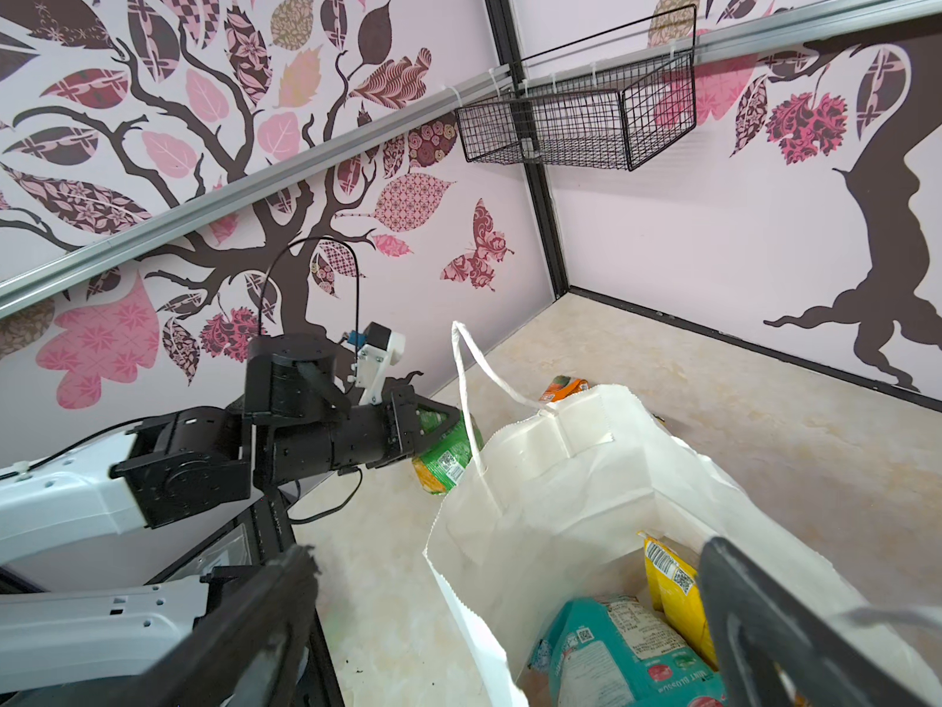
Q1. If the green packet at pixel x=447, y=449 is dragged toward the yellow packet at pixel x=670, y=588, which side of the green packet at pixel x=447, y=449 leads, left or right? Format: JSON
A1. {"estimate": "right"}

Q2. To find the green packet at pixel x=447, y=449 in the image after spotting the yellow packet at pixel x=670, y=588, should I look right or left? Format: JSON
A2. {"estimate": "left"}

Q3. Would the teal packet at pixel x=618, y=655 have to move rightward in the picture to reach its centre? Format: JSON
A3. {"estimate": "no"}

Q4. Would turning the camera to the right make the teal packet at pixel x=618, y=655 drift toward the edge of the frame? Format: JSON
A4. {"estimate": "no"}

